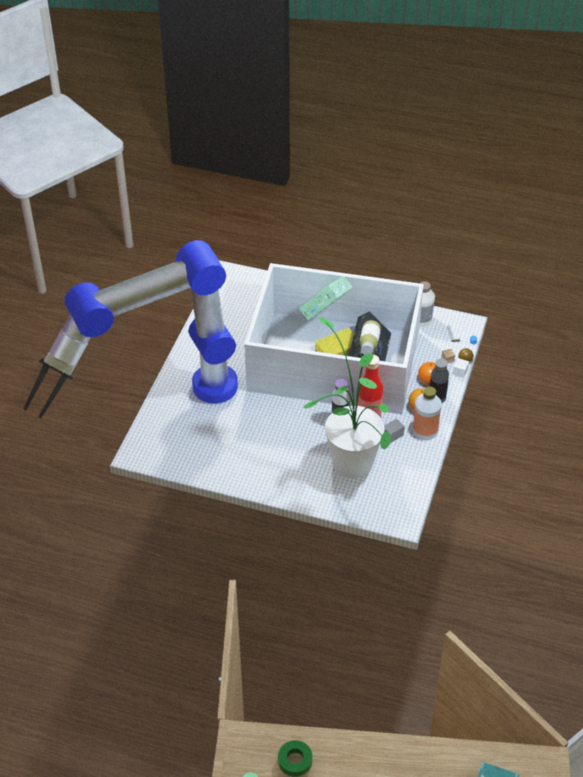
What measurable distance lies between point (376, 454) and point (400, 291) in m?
0.491

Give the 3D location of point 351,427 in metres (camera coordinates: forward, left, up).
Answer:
(3.123, -0.142, -0.092)

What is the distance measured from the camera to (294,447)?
324.7 cm

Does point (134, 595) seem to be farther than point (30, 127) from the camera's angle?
No

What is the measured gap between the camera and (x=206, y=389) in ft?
10.926

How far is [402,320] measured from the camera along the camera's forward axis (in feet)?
11.444

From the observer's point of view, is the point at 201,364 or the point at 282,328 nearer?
the point at 201,364

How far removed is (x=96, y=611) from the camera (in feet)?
12.586

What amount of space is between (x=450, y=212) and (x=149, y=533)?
1824 millimetres

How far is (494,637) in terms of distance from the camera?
148.57 inches

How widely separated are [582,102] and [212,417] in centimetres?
291.2

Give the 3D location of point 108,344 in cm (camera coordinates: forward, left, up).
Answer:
(457.3, 62.9, 15.3)

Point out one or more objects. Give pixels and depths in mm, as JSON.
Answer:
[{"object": "bottle", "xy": [440, 379], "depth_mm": 3276}]

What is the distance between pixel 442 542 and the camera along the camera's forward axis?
399.7 centimetres

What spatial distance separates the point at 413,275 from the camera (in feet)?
15.762

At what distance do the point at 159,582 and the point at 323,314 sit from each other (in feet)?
3.195

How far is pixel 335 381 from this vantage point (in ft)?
10.761

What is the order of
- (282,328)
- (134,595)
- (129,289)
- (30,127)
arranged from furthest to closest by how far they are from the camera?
(30,127) > (134,595) > (282,328) > (129,289)
